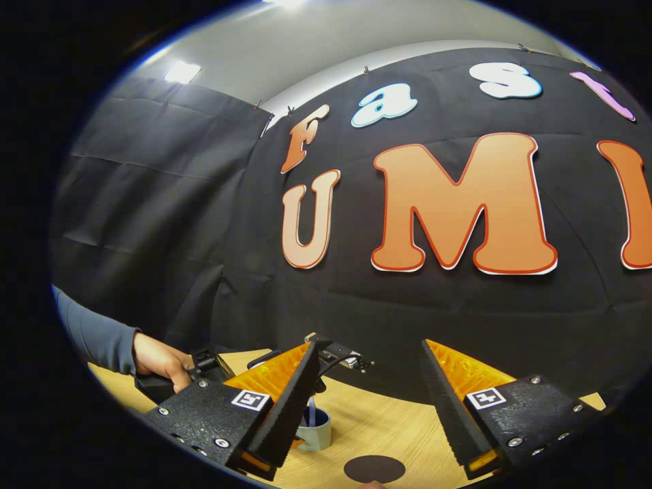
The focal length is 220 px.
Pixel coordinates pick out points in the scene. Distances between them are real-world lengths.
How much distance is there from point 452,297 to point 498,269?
0.100 metres

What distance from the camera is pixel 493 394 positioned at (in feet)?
0.151

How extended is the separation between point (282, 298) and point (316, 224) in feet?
0.991

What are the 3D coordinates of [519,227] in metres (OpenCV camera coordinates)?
(0.295, -0.040, 0.252)

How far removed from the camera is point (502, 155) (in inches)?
10.74

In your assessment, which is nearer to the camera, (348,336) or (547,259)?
(547,259)

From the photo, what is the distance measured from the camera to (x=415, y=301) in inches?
15.02

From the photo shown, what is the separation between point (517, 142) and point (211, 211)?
3.518 feet

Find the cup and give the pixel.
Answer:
[316, 428]

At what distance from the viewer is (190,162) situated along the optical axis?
85.8 cm

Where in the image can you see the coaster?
(375, 468)

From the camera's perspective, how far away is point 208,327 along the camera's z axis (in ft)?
2.555

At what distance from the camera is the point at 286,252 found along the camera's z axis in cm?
70.9

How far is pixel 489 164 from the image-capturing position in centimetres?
29.2

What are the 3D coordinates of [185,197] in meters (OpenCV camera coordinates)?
(-0.658, -0.256, 0.861)

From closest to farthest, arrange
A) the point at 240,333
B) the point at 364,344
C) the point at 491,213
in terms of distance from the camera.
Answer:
the point at 491,213 → the point at 364,344 → the point at 240,333

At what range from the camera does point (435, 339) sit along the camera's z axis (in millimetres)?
341

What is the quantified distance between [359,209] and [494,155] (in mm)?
323

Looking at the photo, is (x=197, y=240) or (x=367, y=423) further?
(x=197, y=240)
